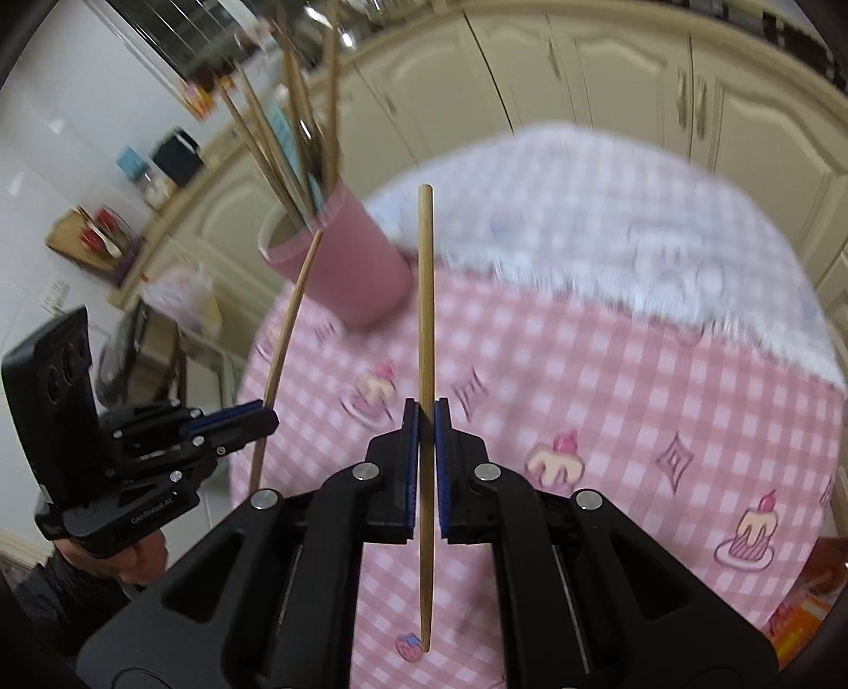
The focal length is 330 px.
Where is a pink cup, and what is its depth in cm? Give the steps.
Position in the image: (360, 276)
Endpoints: (310, 297), (382, 232)
Span in the image = √((382 - 310)² + (297 - 232)²) = 97 px
Actual span ≈ 8.2 cm
Depth = focal length · actual span / span in the image = 330 · 8.2 / 97 = 27.9 cm
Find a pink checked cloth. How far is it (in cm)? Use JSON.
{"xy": [625, 400], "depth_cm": 17.9}
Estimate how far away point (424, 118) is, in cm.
102.7
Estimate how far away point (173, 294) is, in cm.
92.6
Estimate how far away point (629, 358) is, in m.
0.189
